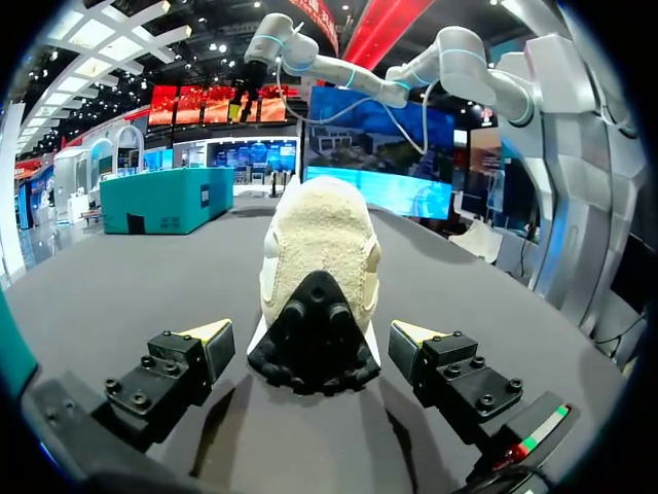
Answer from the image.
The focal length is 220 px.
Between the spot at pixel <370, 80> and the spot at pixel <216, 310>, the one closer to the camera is the spot at pixel <216, 310>.
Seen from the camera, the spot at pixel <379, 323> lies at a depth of 0.187 m.
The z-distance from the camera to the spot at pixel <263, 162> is 5.271 m.
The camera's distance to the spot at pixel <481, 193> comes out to 3.519 m.
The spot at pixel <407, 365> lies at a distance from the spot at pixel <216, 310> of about 0.175 m.
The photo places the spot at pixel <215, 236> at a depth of 0.405 m.
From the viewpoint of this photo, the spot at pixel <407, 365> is 0.083 m away.
